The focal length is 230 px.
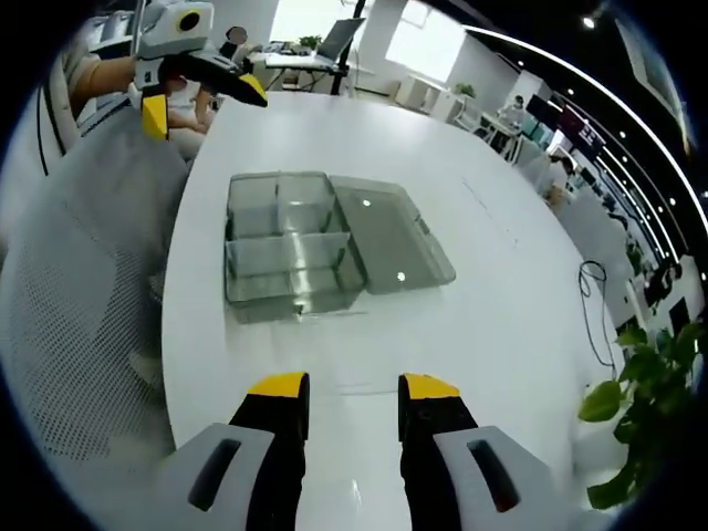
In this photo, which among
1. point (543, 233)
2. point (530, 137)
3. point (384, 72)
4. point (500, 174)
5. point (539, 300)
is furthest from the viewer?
point (384, 72)

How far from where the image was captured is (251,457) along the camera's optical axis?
0.04m

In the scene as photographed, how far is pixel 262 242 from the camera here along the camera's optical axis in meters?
0.18

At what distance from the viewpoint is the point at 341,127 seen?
1.596 feet

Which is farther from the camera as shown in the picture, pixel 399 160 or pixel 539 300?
pixel 399 160

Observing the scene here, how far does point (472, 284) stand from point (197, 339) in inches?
13.23

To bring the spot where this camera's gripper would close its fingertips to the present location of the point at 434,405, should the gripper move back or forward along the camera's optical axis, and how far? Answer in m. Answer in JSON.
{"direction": "back", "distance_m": 0.052}

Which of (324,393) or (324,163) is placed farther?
(324,163)

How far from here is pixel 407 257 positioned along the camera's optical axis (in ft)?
0.83

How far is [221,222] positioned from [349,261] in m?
0.16

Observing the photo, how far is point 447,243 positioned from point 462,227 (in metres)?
0.07

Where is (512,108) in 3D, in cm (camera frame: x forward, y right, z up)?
(260.1, 272.5, 279.2)

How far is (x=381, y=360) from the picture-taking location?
20.8 cm

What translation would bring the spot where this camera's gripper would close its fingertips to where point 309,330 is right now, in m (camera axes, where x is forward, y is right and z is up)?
(0.081, -0.046, 0.007)

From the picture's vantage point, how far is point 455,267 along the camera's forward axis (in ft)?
1.01

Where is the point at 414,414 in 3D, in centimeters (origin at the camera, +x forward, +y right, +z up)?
(7.0, 2.1, -5.1)

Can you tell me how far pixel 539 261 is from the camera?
1.354 ft

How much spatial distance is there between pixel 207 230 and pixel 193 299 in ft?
0.29

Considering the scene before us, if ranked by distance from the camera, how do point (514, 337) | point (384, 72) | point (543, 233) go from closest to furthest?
point (514, 337), point (543, 233), point (384, 72)

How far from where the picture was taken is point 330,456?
14.6 centimetres

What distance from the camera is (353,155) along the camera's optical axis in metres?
0.41

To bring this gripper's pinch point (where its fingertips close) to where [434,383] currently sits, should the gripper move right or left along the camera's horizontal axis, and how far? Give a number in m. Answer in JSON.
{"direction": "right", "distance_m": 0.031}

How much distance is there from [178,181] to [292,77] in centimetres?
403.7

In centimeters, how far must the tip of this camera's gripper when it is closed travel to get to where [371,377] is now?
7.9

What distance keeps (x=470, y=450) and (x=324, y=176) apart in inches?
11.38

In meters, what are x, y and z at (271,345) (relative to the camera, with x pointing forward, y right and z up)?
(0.188, -0.072, -0.065)
